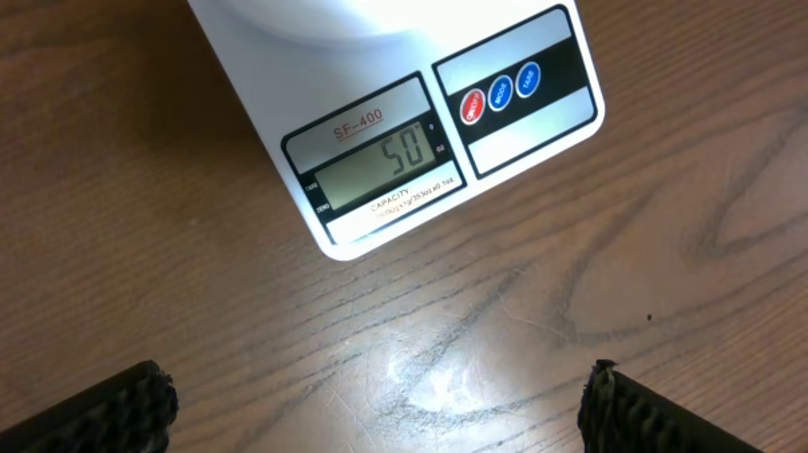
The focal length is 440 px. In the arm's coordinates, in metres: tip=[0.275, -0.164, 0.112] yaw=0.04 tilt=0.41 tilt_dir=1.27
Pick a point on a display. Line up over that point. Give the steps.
Display: at (399, 155)
Going straight down, the gripper lands at: (346, 292)
Offset right in the image ≈ 0.022 m
Offset up in the image ≈ 0.064 m
Image right, in the arm's axes = (cos(yaw), sin(yaw)) = (cos(0.04), sin(0.04)) = (0.999, 0.040)
Image up, in the arm's axes = (-sin(yaw), cos(yaw)) = (-0.040, 0.999)
Move = offset right × image right + offset up × image up = 0.022 × (0.999, 0.040) + 0.064 × (-0.040, 0.999) = (0.019, 0.065) m
Target = tip + move = (0.275, -0.164) + (0.019, 0.065) = (0.294, -0.099) m
Distance to move = √(0.019² + 0.065²) = 0.068 m
Lined up before moving (within 0.02 m)? 0.068 ≥ 0.02, so no
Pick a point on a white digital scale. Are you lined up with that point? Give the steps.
White digital scale: at (414, 98)
Going straight down, the gripper lands at: (346, 292)
Offset right in the image ≈ 0.028 m
Offset up in the image ≈ 0.088 m
Image right, in the arm's axes = (cos(yaw), sin(yaw)) = (cos(0.04), sin(0.04)) = (0.999, 0.040)
Image up, in the arm's axes = (-sin(yaw), cos(yaw)) = (-0.040, 0.999)
Move = offset right × image right + offset up × image up = 0.028 × (0.999, 0.040) + 0.088 × (-0.040, 0.999) = (0.024, 0.089) m
Target = tip + move = (0.275, -0.164) + (0.024, 0.089) = (0.299, -0.075) m
Distance to move = √(0.024² + 0.089²) = 0.092 m
Lined up (within 0.02 m)? 0.092 ≥ 0.02, so no
